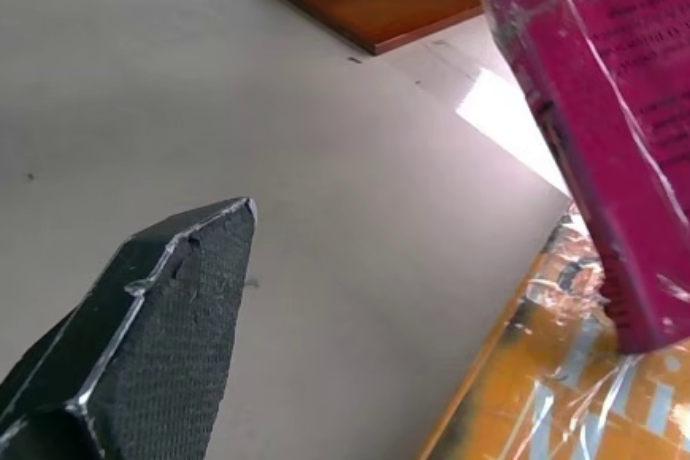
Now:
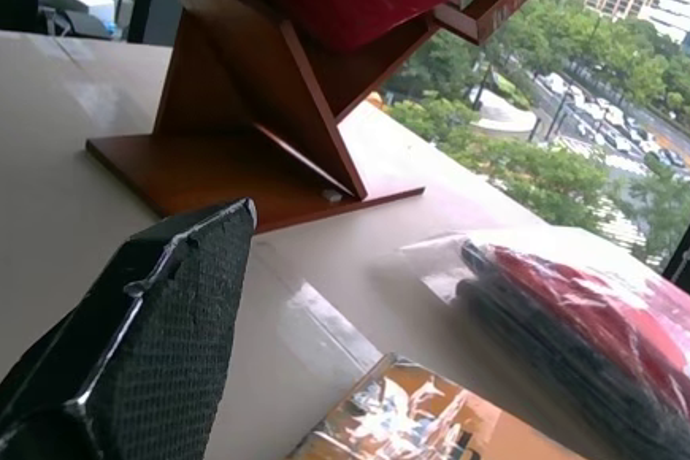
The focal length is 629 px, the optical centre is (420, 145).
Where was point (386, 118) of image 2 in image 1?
out of view
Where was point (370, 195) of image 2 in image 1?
out of view
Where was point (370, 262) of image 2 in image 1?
hidden
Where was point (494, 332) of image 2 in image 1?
hidden
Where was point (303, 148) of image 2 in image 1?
out of view
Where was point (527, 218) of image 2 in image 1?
out of view
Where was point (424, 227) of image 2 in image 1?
hidden
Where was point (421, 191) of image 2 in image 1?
out of view
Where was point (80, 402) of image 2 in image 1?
on the gripper
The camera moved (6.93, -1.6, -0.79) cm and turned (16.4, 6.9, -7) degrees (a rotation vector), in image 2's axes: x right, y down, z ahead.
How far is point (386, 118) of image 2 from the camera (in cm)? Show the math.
Match in image 1: out of view, so can't triangulate
Depth by eye ≈ 80.0 cm
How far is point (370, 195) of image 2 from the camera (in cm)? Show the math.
Match in image 1: out of view, so can't triangulate
Depth by eye ≈ 56.9 cm
